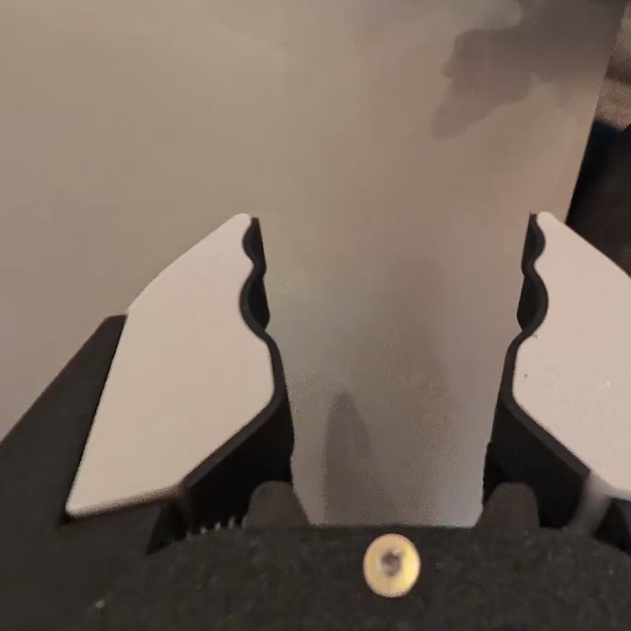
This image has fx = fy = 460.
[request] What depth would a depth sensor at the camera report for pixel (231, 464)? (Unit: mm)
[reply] about 72 mm
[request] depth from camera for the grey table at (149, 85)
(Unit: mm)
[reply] about 281 mm
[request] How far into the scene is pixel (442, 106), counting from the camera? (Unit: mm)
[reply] about 252 mm
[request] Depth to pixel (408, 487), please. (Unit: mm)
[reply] about 200 mm
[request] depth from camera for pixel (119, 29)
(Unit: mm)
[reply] about 298 mm
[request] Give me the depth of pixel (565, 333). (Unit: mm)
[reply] about 78 mm
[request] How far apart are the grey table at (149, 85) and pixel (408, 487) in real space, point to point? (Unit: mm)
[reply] about 265 mm
